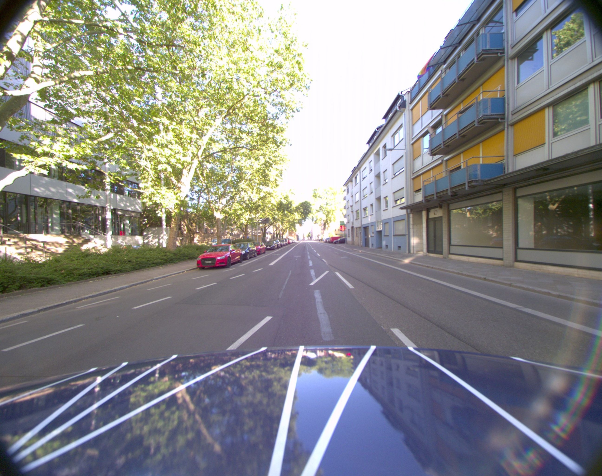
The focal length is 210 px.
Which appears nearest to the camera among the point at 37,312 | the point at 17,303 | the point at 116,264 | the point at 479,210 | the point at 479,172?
the point at 37,312

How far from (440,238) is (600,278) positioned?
7.41 meters

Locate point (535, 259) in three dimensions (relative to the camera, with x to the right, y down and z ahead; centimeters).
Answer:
(890, 75, 808)

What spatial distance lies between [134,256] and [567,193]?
19117 mm

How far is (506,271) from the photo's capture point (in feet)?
29.0

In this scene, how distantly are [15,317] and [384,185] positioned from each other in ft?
82.1

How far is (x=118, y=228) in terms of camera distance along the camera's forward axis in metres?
24.6

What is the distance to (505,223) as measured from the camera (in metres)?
9.12

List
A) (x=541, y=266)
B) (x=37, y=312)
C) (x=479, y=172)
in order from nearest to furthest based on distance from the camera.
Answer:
(x=37, y=312) → (x=541, y=266) → (x=479, y=172)

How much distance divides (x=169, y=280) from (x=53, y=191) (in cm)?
1824

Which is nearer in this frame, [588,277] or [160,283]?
[588,277]

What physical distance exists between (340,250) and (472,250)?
1673cm

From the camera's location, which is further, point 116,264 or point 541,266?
point 116,264

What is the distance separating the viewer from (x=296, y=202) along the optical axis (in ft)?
164

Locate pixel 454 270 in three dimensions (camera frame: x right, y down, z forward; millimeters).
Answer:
(7076, 1394, 9831)

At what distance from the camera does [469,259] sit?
36.9ft

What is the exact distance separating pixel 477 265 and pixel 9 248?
974 inches

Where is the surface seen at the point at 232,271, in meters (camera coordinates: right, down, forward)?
(-3.89, 1.75, 11.87)

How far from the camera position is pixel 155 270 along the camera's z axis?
12137 millimetres

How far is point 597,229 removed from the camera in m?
14.6

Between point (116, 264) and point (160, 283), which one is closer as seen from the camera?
point (160, 283)

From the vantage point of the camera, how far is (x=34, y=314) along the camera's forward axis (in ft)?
17.4

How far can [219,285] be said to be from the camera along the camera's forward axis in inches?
325
